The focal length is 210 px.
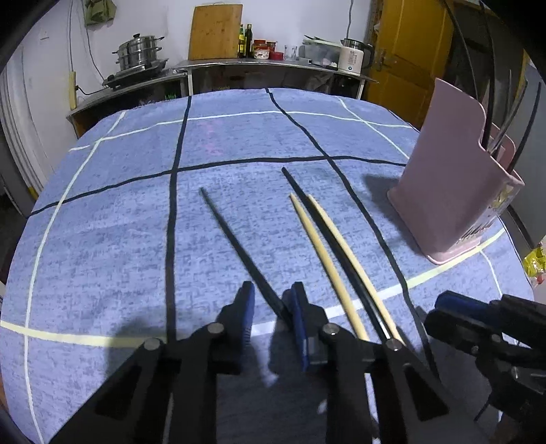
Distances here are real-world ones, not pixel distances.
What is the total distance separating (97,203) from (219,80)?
130.7 centimetres

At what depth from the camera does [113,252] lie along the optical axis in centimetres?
12.9

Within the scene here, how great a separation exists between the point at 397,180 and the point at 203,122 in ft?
0.908

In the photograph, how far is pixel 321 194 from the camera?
0.603ft

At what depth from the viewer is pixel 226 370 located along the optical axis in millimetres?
66

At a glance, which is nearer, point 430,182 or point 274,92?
point 430,182

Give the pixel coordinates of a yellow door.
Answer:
(406,51)

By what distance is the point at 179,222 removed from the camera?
15.2 centimetres

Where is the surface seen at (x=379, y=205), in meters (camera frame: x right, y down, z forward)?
(0.105, -0.028, 0.182)

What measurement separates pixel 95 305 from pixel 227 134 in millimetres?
237

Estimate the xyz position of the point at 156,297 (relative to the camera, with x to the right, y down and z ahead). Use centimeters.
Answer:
(-7.2, 4.0, 11.5)

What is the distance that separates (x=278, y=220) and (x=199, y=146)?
142 millimetres

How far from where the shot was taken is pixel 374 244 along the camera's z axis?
0.154m

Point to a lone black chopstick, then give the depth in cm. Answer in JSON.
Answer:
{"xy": [239, 246], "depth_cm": 14.4}

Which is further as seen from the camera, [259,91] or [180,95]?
[180,95]

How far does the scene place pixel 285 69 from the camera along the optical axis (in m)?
1.095

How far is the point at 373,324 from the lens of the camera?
11.5 centimetres

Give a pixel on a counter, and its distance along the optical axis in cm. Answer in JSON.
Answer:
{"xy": [227, 61], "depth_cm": 82.4}

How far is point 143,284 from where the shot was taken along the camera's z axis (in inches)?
4.67

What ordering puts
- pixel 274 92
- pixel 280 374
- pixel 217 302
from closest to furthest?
pixel 280 374 < pixel 217 302 < pixel 274 92
